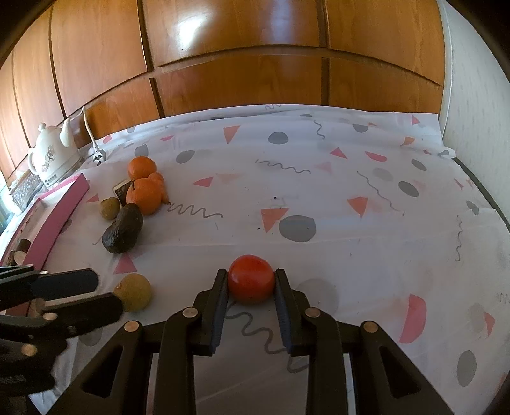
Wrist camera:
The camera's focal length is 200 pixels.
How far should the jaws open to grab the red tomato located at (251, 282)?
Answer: 27 mm.
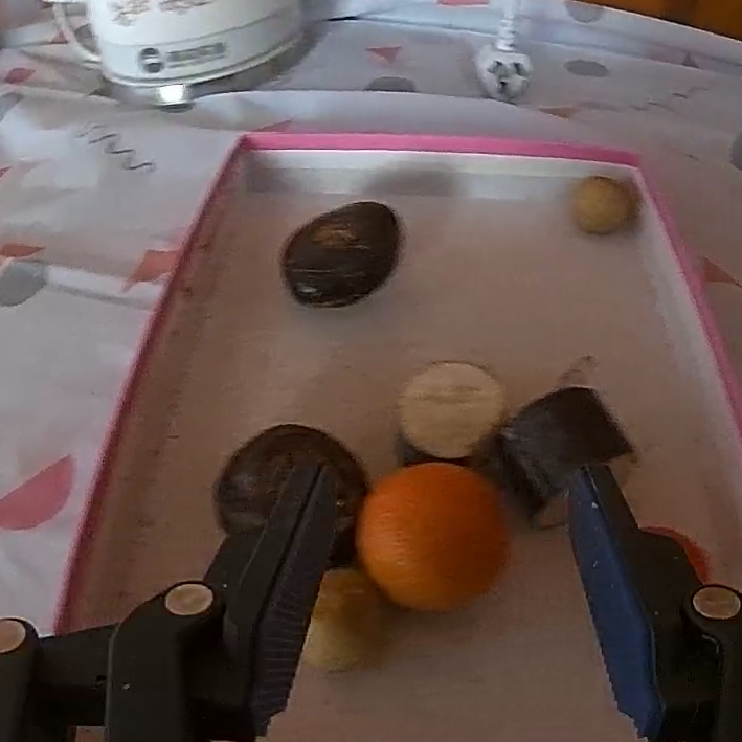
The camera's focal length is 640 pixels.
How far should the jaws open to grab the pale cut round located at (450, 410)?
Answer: 32 mm.
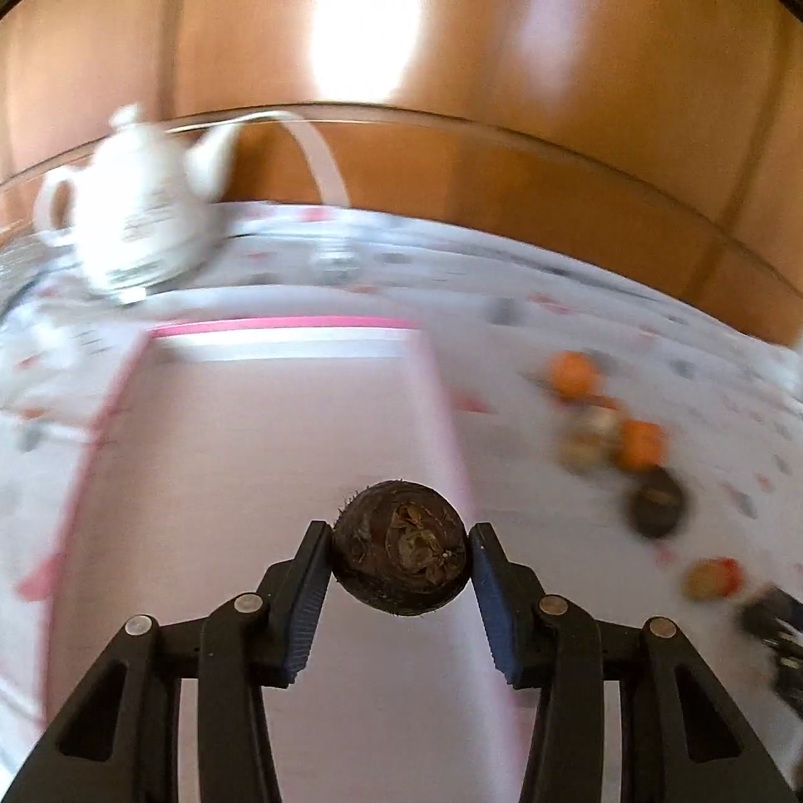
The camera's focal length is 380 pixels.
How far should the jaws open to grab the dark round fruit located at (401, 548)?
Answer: 40 mm.
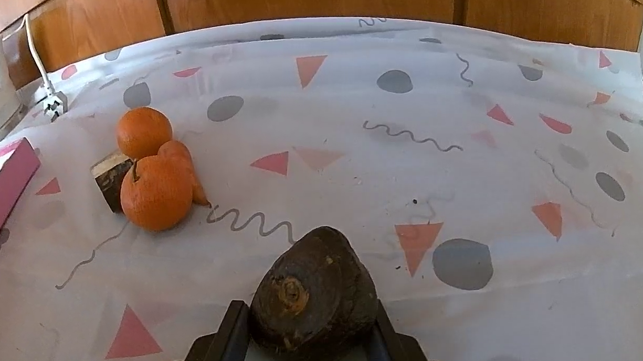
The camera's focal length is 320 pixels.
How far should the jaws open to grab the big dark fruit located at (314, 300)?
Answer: 45 mm.
